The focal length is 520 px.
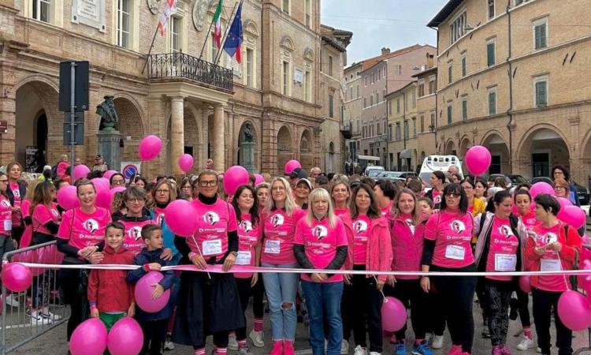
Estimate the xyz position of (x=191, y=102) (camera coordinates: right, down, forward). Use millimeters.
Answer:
(-4603, -3283, 22859)

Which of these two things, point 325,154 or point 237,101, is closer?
point 237,101

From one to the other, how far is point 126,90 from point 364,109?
5863 cm

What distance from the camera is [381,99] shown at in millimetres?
68000

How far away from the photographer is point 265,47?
29281 millimetres

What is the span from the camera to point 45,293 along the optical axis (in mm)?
6492

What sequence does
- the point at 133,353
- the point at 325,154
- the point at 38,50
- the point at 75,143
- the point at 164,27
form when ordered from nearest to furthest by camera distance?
the point at 133,353 → the point at 75,143 → the point at 38,50 → the point at 164,27 → the point at 325,154

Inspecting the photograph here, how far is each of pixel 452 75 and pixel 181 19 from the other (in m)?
27.0

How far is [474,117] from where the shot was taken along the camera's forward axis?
125 ft

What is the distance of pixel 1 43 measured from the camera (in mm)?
13688

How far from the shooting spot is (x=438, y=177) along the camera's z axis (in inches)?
354

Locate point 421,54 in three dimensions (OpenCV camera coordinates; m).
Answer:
(16.65, -16.23, 68.25)

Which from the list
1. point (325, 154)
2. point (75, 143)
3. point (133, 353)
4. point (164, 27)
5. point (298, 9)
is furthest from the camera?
point (325, 154)

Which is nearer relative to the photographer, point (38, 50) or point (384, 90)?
point (38, 50)

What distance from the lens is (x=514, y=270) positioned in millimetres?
5609

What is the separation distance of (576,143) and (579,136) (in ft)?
1.35

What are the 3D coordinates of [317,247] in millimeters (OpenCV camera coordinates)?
(219, 703, 5230)

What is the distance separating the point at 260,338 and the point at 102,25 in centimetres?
1493

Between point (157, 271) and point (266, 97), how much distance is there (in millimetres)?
25152

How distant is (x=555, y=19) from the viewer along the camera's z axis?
1165 inches

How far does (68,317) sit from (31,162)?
44.0ft

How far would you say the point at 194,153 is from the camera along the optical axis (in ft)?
78.8

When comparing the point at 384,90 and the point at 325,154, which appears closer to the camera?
the point at 325,154
